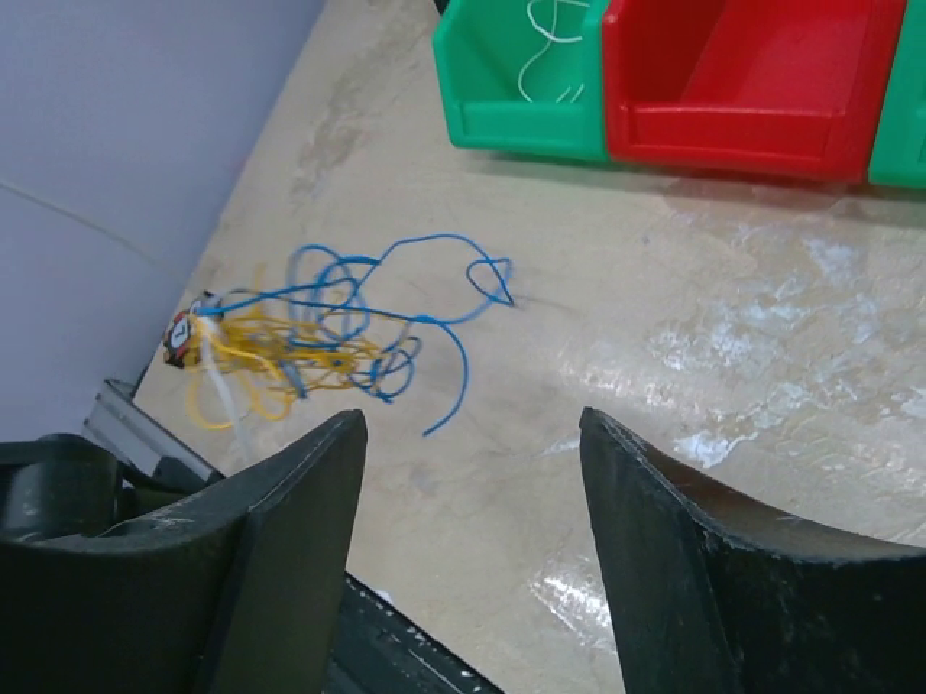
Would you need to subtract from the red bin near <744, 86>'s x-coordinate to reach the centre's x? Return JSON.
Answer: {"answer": "yes"}
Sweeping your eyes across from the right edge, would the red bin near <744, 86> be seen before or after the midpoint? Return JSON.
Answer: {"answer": "before"}
